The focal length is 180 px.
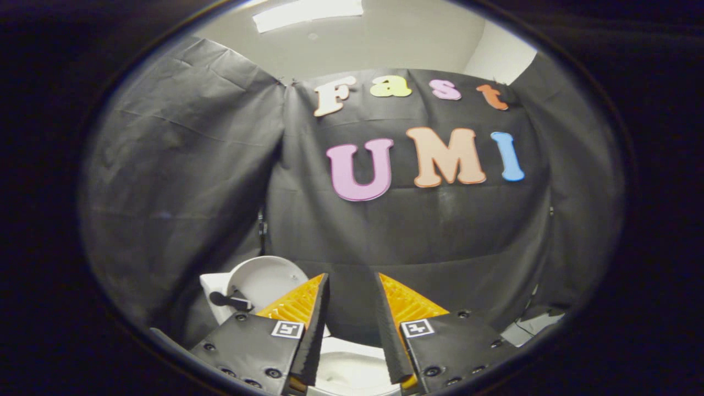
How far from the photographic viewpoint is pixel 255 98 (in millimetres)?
743

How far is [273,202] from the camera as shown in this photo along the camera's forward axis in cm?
81.0

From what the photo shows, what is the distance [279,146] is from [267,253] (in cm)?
65.1

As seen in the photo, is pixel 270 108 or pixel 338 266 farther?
pixel 270 108

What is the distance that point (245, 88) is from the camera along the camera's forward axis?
2.165 feet

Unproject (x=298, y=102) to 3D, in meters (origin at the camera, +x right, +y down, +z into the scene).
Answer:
(-0.371, -0.756, 0.936)

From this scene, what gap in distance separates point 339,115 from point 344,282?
944 mm

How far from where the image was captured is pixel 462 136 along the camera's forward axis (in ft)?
2.227

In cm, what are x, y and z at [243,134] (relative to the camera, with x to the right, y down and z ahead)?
(-54.4, -39.4, 68.6)

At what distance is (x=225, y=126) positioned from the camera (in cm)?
59.3

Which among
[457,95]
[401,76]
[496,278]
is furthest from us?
[401,76]

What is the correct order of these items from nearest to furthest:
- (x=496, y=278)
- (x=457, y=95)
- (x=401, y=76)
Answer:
(x=496, y=278), (x=457, y=95), (x=401, y=76)

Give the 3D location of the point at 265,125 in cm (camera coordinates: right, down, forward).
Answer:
(-49.2, -50.1, 80.2)

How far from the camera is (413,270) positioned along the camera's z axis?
0.662m

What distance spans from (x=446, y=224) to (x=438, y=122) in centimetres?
55.2

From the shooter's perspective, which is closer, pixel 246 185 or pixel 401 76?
pixel 246 185

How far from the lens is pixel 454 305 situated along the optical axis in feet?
1.926

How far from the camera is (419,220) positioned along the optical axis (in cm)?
69.1

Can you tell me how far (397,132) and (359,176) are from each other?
29.7cm

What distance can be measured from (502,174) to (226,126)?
131.2cm

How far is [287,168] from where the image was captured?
85.6cm

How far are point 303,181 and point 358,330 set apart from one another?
33.86 inches
